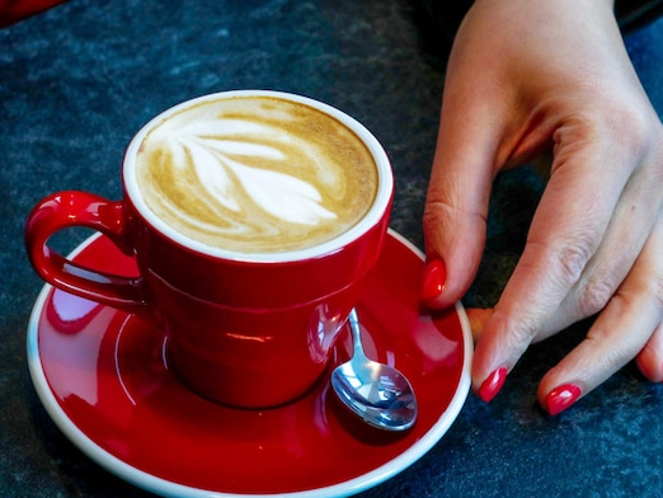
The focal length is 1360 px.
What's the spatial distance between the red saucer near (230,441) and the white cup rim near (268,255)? Roughly 0.070 meters in a straight line.
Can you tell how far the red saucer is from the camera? 0.434 meters.
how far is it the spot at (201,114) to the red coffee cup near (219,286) About 0.073 meters.
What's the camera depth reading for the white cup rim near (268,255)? 0.399 meters, roughly.
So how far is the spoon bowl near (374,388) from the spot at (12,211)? approx 0.167 meters
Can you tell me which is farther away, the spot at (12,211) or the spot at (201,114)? The spot at (12,211) is deeper.
